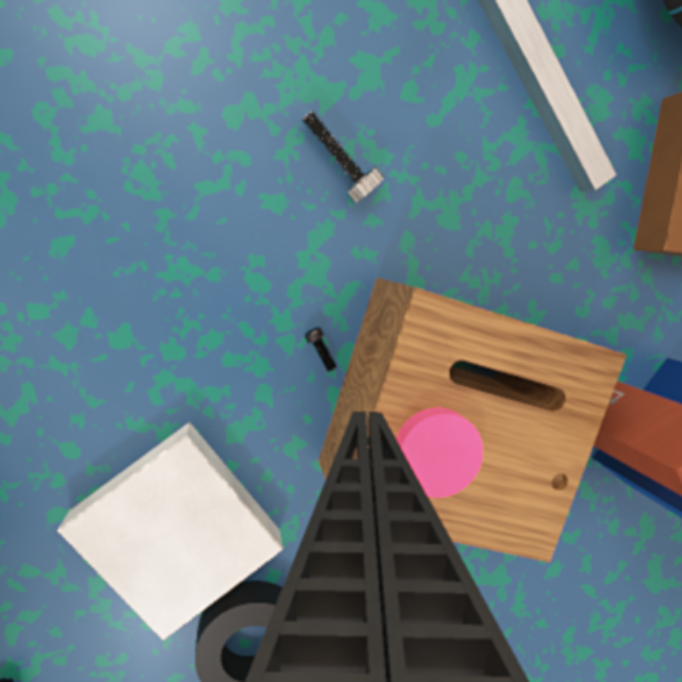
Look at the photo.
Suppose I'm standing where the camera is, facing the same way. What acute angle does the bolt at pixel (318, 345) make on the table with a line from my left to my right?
63°.
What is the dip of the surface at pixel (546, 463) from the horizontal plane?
0°.
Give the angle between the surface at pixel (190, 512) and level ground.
0°.
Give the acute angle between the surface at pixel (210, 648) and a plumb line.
89°.
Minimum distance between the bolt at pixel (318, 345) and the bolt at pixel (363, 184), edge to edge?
0.062 m.
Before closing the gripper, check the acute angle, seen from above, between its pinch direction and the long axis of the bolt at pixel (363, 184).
47°.
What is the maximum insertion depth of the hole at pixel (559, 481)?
0.004 m.
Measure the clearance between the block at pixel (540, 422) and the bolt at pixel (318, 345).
0.007 m.
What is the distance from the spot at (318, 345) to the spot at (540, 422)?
0.108 m.
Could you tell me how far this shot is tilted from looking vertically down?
15°.
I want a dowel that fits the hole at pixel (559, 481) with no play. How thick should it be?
0.008 m.
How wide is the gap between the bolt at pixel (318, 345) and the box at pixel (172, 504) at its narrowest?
0.070 m.
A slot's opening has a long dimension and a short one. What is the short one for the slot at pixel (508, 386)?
0.011 m.
